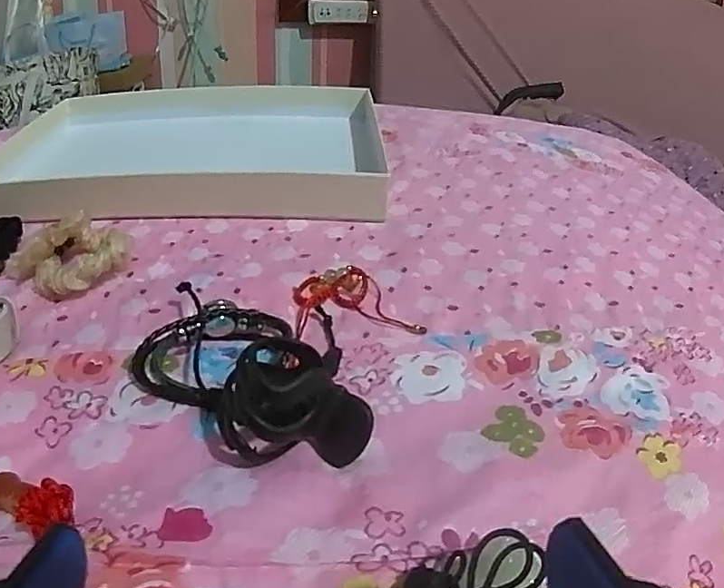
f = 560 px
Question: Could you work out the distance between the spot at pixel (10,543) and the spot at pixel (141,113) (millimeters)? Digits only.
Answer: 492

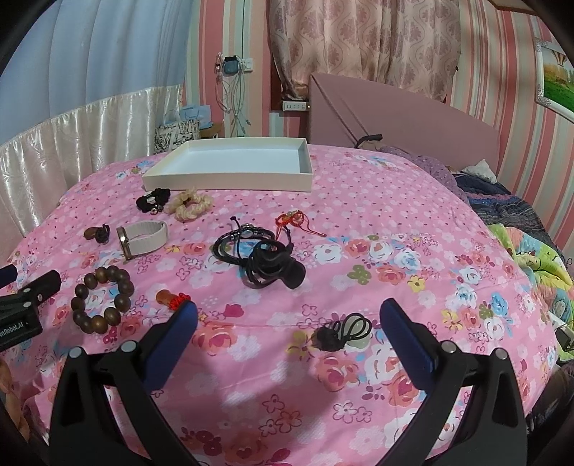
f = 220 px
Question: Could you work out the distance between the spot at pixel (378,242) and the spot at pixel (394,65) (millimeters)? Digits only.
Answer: 1469

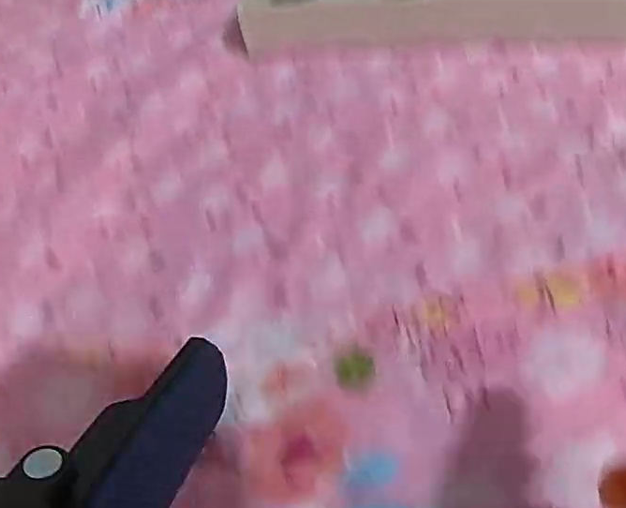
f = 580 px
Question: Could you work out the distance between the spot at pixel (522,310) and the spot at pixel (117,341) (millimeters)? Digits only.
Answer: 150

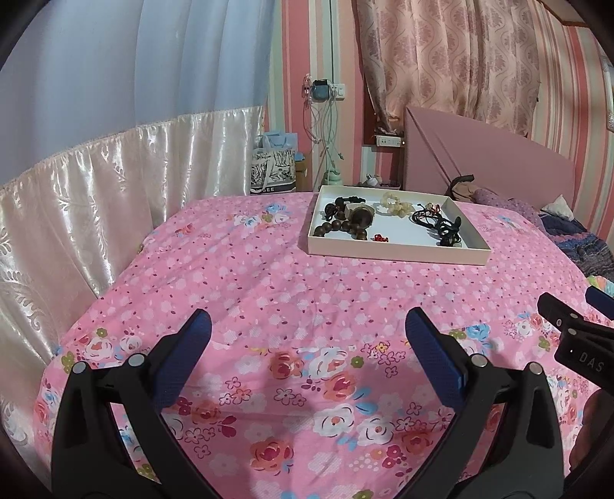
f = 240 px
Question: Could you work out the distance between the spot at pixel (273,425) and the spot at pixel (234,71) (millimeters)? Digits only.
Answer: 872

